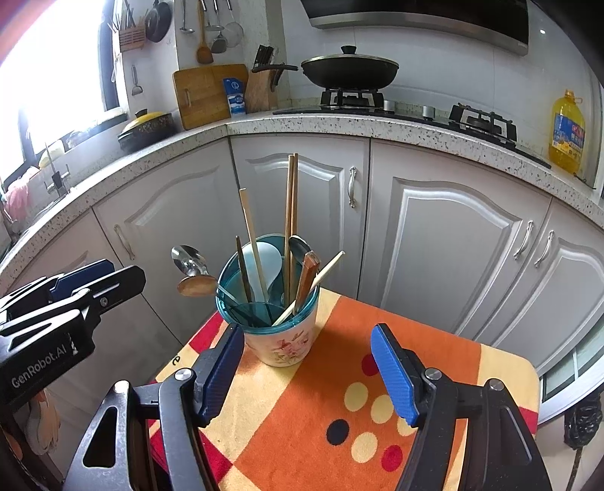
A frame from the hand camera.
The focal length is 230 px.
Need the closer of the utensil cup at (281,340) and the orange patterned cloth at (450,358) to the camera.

The utensil cup is closer.

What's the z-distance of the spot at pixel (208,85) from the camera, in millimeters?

About 695mm from the camera.

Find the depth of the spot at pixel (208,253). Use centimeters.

75.6cm or so.

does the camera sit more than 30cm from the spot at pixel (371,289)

Yes

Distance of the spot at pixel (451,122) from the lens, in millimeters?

About 471mm.

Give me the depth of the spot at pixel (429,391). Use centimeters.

About 7.1cm from the camera.

